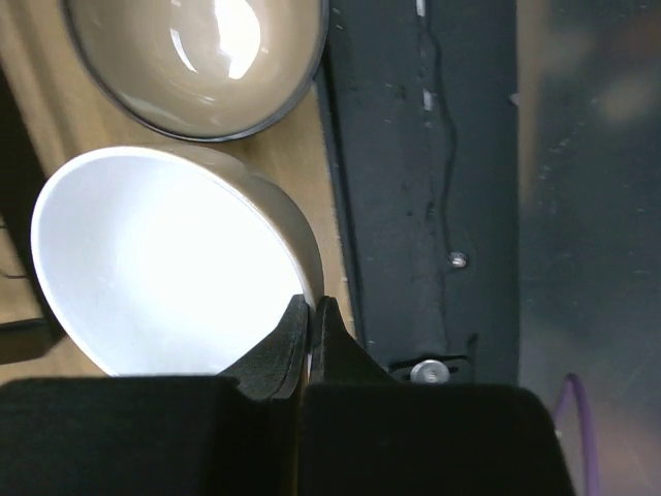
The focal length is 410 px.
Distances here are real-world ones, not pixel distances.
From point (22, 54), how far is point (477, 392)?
0.322 metres

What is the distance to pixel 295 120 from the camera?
26.9cm

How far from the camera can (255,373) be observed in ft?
0.257

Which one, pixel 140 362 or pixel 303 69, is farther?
pixel 303 69

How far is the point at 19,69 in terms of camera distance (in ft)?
0.813

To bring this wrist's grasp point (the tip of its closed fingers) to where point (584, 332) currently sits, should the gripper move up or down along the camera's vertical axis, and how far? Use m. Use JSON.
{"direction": "down", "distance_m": 0.048}

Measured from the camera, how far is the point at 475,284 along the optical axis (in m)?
0.315

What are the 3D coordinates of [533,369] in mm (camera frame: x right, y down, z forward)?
(172, 100, 345)

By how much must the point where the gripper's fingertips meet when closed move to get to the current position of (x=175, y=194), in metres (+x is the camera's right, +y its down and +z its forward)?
(-0.054, -0.041, 0.003)

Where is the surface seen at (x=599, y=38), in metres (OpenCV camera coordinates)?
(0.174, -0.140, 0.261)

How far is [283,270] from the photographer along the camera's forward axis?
0.533 ft

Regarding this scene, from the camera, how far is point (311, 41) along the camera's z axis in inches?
8.19

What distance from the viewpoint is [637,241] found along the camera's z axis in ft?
1.018

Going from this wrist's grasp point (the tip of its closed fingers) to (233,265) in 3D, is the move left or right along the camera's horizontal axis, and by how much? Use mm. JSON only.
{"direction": "left", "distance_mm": 36}

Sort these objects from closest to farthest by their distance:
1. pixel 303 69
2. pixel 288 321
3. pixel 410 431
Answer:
pixel 410 431 → pixel 288 321 → pixel 303 69

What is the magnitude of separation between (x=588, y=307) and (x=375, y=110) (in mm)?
236

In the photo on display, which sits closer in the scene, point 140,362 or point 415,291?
point 140,362

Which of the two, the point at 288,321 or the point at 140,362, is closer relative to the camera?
the point at 288,321

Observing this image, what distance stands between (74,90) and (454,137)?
250 mm

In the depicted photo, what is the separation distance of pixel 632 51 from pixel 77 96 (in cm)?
36.3

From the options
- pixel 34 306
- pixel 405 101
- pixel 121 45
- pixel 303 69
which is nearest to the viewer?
pixel 303 69

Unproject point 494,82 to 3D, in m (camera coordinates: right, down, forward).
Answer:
(0.107, -0.113, 0.267)

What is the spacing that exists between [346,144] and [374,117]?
25 millimetres

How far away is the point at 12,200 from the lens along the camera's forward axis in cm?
27.2

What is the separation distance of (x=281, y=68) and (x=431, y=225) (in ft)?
0.487

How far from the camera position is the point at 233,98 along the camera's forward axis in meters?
0.261

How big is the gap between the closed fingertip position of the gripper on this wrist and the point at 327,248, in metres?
0.153
